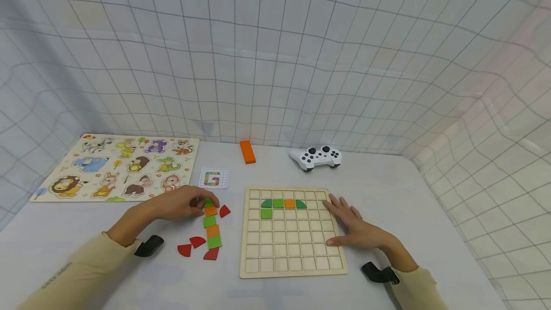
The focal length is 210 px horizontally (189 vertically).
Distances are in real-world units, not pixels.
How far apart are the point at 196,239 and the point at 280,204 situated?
19.9cm

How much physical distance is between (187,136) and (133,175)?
0.584 feet

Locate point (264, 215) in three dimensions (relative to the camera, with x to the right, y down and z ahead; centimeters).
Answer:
(-4.7, 15.7, 48.4)

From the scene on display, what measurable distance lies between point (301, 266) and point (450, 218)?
45.6 cm

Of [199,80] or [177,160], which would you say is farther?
[177,160]

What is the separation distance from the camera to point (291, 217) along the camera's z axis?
19.47 inches

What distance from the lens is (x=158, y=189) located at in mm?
484

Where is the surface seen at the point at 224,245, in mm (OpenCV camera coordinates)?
(-124, 207, 427)

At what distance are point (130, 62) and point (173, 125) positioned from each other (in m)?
0.187

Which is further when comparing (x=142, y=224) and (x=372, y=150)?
(x=372, y=150)

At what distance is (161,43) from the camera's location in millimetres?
401

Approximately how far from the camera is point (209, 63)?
44.2 centimetres

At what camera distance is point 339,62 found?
46.2 centimetres

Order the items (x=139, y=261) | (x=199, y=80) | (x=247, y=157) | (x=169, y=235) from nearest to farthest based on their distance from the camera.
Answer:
1. (x=139, y=261)
2. (x=169, y=235)
3. (x=199, y=80)
4. (x=247, y=157)

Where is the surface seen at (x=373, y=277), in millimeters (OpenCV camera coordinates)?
(177, 267, 408)

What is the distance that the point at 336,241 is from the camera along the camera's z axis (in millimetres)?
457

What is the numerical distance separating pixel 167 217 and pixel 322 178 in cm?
39.6

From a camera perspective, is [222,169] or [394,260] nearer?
[394,260]

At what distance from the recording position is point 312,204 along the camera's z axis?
1.733 feet

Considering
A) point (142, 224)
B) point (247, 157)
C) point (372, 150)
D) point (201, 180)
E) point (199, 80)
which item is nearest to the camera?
point (142, 224)

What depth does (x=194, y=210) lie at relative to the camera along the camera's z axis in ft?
1.400

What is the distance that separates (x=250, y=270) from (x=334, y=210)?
0.243 meters

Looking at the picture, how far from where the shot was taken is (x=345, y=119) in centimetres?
59.8
